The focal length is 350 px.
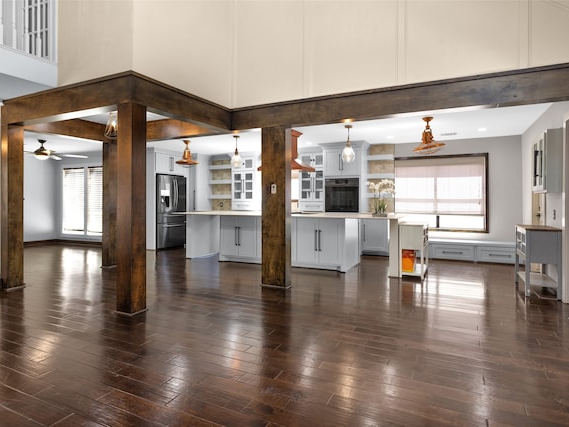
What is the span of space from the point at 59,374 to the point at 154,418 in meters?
0.93

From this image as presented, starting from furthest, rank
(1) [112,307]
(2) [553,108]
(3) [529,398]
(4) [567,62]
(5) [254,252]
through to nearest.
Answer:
(5) [254,252]
(2) [553,108]
(1) [112,307]
(4) [567,62]
(3) [529,398]

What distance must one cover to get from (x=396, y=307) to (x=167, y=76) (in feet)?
12.3

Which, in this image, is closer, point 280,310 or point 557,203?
point 280,310

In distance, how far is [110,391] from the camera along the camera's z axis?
6.93ft

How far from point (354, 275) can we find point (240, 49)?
3643 millimetres

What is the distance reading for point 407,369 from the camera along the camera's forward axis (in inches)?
90.9

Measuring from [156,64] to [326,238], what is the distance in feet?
11.4

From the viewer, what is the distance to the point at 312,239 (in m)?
5.92

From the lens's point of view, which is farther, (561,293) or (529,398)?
(561,293)

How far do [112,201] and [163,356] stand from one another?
419 centimetres

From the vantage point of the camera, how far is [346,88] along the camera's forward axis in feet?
13.2

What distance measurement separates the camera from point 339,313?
11.6 feet

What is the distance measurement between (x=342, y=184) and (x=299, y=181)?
1.20 metres

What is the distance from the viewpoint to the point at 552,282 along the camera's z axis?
4481 millimetres

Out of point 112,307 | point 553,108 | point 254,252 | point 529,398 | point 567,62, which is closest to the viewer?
point 529,398

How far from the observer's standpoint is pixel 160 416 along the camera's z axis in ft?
6.04

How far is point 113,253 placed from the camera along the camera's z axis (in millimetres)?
6284

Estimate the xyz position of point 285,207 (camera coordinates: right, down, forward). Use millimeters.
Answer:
(18, -79, 4593)

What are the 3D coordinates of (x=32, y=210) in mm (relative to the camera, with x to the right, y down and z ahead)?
(-6855, -83, 9899)

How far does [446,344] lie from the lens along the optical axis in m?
2.73

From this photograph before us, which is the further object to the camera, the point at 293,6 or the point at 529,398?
the point at 293,6

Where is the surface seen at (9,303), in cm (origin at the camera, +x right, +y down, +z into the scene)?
(-304, 100, 403)
